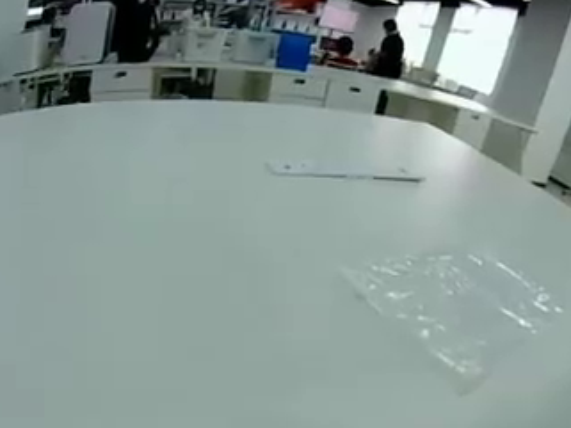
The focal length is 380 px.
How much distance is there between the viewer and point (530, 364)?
27.2 centimetres

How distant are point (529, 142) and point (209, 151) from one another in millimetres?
3997

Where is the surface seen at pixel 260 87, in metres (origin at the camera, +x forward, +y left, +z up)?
(2.540, 0.212, 0.876)

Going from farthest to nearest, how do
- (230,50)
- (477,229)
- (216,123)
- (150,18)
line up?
(230,50) → (150,18) → (216,123) → (477,229)

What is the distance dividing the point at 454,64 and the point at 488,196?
5622 mm

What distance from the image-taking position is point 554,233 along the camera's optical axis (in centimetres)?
58.9

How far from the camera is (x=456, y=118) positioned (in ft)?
9.68

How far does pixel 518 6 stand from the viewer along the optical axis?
427.0cm

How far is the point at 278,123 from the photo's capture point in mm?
923

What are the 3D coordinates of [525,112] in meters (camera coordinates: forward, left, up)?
(3.631, -2.658, 1.307)

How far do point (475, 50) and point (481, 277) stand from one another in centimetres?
582.7

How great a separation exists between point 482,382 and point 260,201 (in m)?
0.35

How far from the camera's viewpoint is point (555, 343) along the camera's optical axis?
0.30 m

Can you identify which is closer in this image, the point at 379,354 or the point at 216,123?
the point at 379,354

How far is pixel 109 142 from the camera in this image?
0.68 m

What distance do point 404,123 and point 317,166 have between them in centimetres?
72.8

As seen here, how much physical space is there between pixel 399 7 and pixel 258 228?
7444mm

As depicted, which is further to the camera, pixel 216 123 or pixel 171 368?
pixel 216 123

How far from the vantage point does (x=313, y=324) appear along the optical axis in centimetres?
30.5

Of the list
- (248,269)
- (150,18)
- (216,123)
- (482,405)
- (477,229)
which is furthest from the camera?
(150,18)

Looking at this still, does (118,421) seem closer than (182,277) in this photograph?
Yes

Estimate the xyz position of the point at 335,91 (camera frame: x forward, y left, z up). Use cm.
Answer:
(247.4, -29.7, 84.1)

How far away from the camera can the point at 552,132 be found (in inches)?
140.54
